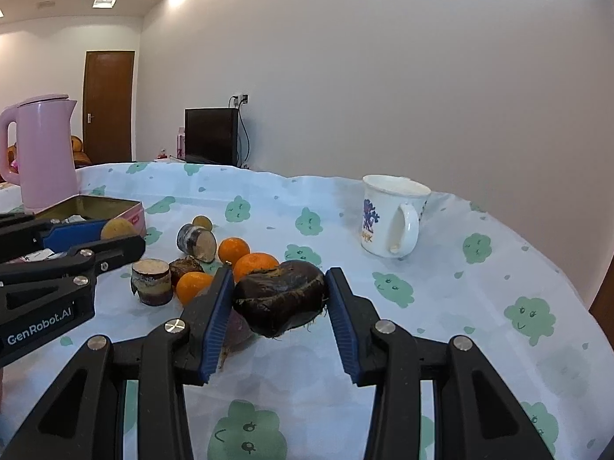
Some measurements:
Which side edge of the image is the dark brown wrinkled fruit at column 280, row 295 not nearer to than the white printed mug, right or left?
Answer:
Right
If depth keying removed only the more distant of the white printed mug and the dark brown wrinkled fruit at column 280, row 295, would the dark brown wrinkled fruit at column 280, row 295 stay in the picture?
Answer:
Yes
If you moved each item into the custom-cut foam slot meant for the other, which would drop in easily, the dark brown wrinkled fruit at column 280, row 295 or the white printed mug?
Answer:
The dark brown wrinkled fruit
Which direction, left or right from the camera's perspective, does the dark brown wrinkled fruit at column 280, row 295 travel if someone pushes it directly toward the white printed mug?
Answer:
Right
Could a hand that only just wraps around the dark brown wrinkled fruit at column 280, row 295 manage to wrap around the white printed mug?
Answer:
No
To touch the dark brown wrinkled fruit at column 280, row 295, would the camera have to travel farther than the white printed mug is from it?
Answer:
No
